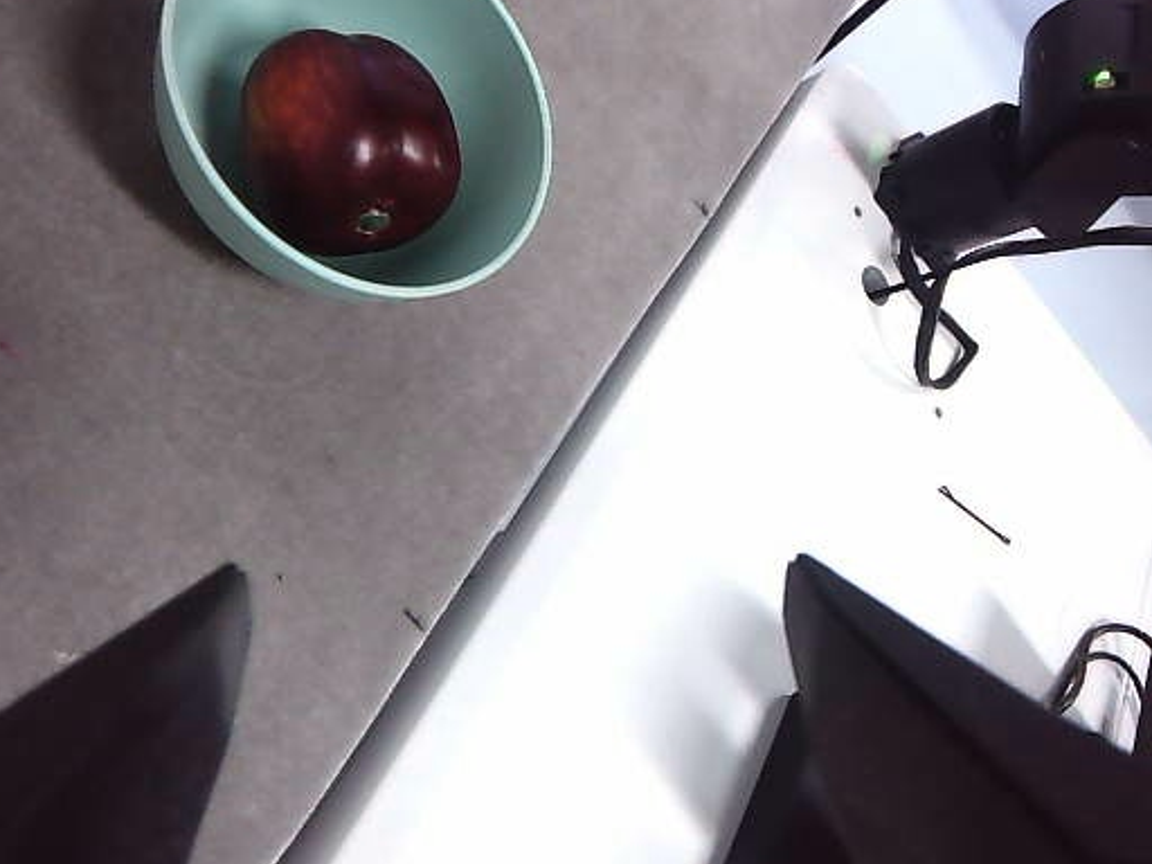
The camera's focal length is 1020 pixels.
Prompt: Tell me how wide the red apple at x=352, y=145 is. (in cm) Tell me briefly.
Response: The physical width of the red apple at x=352, y=145 comes out to 6.0cm.

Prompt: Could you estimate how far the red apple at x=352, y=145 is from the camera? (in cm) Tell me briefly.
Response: The red apple at x=352, y=145 has a depth from the camera of 28.0cm.

